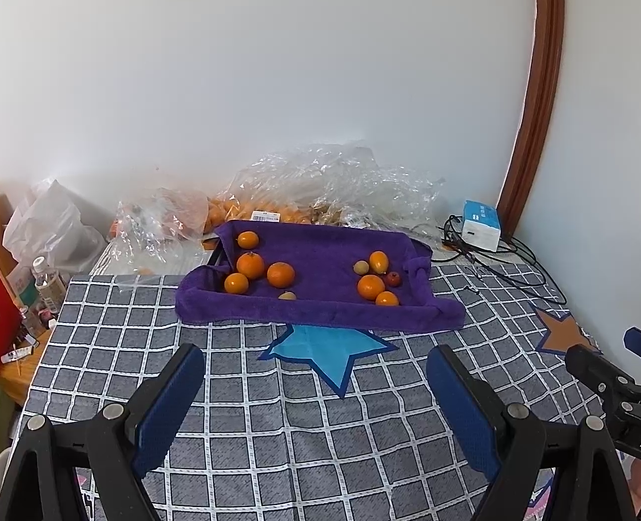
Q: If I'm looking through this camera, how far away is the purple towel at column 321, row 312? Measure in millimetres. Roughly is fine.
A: It's roughly 388 millimetres from the lens.
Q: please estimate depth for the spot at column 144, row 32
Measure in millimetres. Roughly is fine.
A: 397 millimetres.
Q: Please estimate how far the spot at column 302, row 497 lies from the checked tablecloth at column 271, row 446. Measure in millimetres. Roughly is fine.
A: Looks like 61 millimetres.
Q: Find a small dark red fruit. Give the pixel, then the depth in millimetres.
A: column 393, row 279, 467 millimetres
